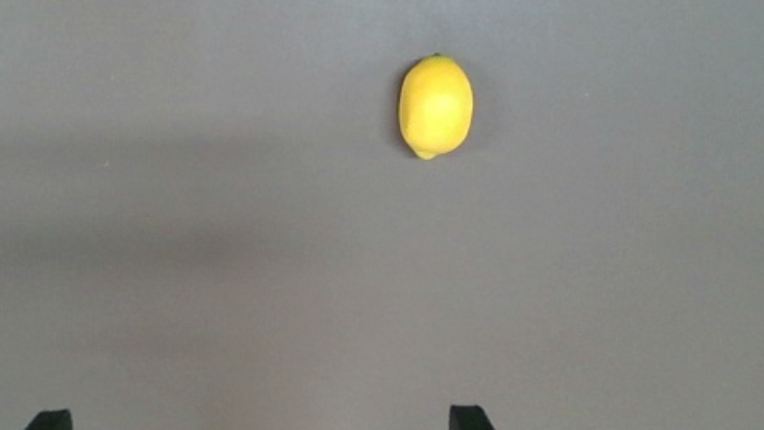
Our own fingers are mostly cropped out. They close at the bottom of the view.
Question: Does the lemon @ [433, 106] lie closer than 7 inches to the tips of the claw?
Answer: no

